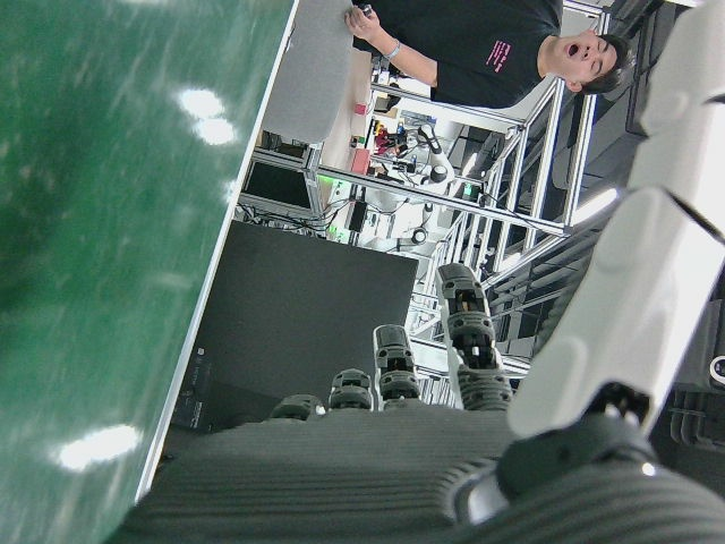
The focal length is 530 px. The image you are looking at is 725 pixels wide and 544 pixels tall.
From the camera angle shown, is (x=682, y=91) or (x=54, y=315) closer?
(x=682, y=91)

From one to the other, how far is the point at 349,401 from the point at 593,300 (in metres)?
0.14

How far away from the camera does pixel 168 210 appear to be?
18.0cm

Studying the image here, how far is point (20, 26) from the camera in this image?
87 mm

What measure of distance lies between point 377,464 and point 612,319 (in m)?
0.04

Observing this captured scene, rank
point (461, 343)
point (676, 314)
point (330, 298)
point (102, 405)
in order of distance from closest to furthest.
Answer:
point (676, 314), point (102, 405), point (461, 343), point (330, 298)

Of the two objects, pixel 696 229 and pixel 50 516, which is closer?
pixel 696 229

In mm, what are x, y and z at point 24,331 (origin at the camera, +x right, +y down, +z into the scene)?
(-73, 12, 112)

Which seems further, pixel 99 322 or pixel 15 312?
pixel 99 322

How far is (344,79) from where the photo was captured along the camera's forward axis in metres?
1.65

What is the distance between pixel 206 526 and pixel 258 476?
0.01 metres

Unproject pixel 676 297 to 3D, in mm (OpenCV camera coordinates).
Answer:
(42, 3, 71)

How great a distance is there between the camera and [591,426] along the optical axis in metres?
0.07

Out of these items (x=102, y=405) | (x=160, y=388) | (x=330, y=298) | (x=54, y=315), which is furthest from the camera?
(x=330, y=298)

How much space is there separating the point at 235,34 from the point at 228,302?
501 mm

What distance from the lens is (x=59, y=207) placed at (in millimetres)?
112

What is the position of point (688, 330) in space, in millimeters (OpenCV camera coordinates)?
(45, 8, 73)

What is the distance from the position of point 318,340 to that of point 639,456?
59.7cm

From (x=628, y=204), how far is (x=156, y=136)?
131 mm

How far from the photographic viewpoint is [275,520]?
7.2 cm

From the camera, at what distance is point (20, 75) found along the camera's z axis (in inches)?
3.52

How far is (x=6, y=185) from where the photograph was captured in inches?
3.68

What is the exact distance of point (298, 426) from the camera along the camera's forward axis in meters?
0.10
